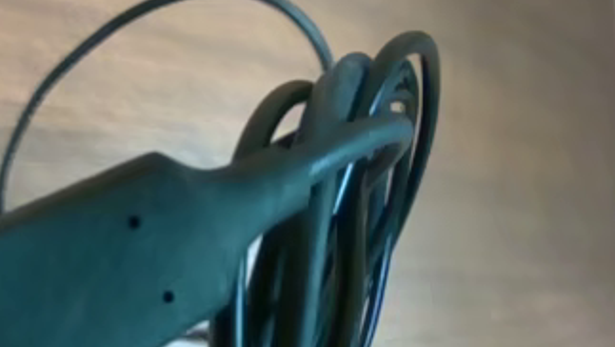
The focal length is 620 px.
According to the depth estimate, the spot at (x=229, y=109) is 34.5 centimetres from the camera.
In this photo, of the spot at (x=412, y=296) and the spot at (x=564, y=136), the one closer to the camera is the spot at (x=412, y=296).
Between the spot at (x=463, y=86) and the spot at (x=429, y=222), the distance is 13.7 centimetres.
